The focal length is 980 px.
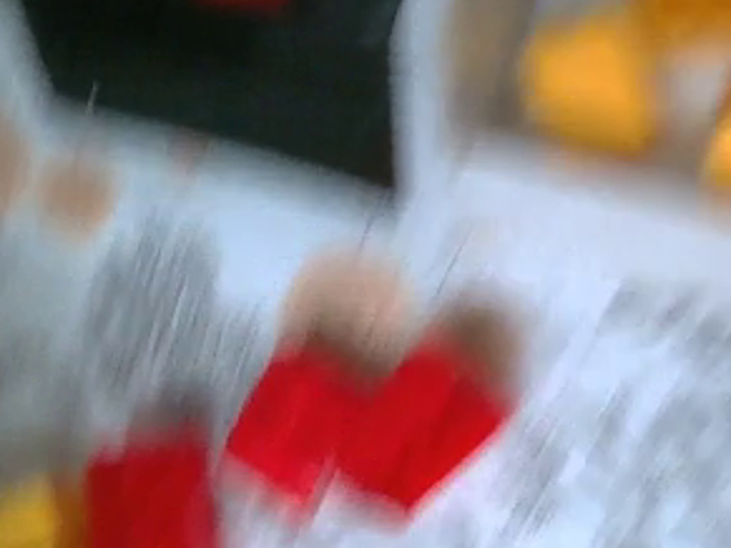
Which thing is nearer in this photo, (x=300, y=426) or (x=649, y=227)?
(x=649, y=227)

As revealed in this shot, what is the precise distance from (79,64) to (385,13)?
10.7cm

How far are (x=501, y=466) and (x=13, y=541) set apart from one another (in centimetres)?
14.9

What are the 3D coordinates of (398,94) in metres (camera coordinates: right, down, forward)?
(0.009, -0.045, 0.248)

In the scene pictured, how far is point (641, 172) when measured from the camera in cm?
28.3

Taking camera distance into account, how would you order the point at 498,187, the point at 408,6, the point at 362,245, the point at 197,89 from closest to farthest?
the point at 408,6
the point at 498,187
the point at 197,89
the point at 362,245

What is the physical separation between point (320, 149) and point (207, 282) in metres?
0.073

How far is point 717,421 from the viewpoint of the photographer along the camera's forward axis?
10.77 inches

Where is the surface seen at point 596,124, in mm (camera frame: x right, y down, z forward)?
(66, -43, 278)

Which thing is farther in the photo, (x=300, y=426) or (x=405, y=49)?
(x=300, y=426)

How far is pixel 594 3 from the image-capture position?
29.5cm

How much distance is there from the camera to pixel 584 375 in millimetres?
287

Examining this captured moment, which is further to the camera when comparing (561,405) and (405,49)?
(561,405)

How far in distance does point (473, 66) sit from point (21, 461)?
0.674 feet

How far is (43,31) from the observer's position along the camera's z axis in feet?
0.957

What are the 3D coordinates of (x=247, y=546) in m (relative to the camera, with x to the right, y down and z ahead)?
(-0.037, 0.087, 0.314)

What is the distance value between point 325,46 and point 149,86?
59 millimetres

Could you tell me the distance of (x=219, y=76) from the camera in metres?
0.286

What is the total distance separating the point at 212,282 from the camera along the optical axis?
328mm

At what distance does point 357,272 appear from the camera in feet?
1.026

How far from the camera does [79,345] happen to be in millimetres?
341

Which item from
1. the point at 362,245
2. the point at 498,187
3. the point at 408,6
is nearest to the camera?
the point at 408,6

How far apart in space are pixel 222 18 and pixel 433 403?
0.149 m
